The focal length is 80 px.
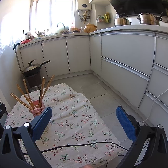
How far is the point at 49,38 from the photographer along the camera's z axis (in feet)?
3.353

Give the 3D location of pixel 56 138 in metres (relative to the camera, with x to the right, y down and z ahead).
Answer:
(-0.124, 0.244, 0.279)

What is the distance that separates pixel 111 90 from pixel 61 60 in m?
0.917

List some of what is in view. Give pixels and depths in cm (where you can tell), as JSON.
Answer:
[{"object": "cloth", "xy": [72, 116], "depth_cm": 39.8}, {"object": "black cable", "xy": [80, 145]}, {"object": "basket", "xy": [37, 111], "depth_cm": 32.6}]

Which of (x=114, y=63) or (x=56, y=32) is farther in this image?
(x=56, y=32)

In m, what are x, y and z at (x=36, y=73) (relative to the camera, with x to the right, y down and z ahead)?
(-0.667, -0.152, 0.982)

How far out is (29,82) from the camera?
3.220 feet

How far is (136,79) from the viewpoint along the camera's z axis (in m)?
0.557

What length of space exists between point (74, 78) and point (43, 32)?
1311mm

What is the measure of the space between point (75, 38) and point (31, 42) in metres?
0.746

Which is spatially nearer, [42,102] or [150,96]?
[42,102]

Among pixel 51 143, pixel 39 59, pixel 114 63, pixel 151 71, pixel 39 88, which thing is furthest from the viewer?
pixel 39 59

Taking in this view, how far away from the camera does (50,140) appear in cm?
26.6

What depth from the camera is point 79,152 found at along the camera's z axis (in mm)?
223

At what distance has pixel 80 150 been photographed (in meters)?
0.232

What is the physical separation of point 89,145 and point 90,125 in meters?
0.104

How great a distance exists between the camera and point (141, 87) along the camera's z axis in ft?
1.716

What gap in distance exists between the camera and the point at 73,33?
1.111 metres
